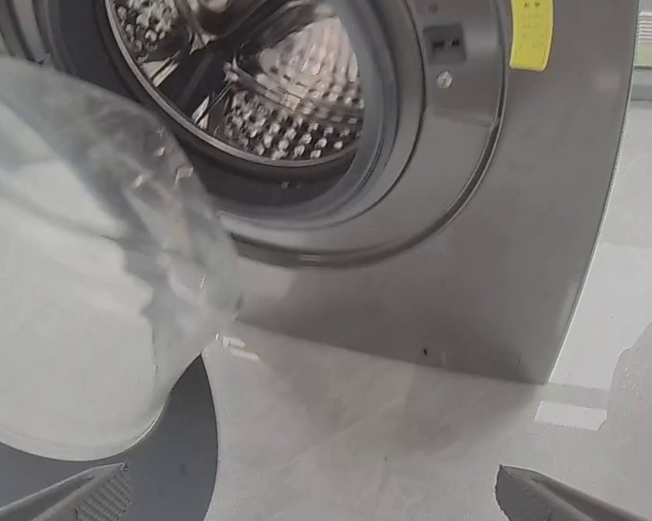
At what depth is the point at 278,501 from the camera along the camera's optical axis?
0.509m

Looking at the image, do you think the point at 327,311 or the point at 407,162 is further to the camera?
the point at 327,311

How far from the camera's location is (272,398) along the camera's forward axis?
0.620 metres

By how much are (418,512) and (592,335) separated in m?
0.344

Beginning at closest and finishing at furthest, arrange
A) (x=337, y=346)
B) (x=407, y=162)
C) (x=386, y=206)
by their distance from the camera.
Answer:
(x=407, y=162), (x=386, y=206), (x=337, y=346)

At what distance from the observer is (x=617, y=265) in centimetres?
56.0

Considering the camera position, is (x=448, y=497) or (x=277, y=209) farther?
(x=448, y=497)

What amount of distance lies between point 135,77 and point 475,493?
63.0cm

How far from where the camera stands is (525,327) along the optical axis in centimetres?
38.0

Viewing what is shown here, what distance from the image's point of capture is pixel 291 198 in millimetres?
384

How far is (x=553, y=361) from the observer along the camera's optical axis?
41.7cm

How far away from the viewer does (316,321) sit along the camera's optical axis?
0.568 m

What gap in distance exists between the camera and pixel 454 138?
24.1cm

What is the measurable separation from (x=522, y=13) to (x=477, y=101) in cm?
5.8

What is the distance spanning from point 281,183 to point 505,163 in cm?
23.9

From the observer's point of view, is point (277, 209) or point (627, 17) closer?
point (627, 17)

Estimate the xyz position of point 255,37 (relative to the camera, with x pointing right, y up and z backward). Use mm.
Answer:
(-101, 335, -547)

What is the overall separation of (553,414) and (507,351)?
5.45 inches

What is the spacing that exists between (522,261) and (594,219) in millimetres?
71

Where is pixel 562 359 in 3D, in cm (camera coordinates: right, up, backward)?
(33.3, -13.6, -50.5)

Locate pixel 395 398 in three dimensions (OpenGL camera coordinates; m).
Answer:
(0.102, -0.199, -0.556)

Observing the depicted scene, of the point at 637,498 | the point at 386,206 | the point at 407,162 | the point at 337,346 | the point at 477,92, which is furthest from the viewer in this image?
the point at 337,346

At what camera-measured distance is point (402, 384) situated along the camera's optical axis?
1.858ft
